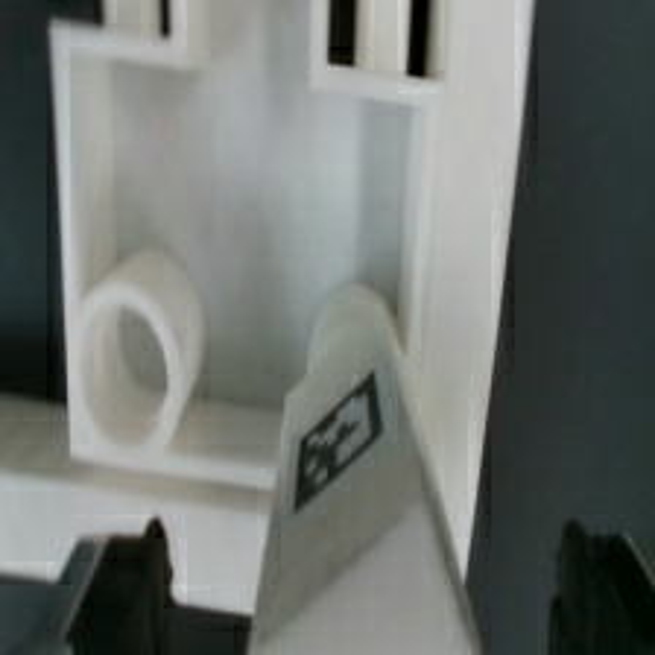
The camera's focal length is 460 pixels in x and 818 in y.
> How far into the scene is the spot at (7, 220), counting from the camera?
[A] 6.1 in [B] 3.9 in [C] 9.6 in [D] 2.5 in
[A] 6.1 in
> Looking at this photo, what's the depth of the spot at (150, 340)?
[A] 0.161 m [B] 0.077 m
[A] 0.161 m
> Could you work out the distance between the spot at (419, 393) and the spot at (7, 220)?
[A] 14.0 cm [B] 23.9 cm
[A] 14.0 cm
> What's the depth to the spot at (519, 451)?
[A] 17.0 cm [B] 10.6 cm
[A] 17.0 cm
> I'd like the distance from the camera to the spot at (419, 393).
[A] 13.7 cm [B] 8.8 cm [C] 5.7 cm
[A] 13.7 cm
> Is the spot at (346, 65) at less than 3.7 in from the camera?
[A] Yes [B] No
[B] No
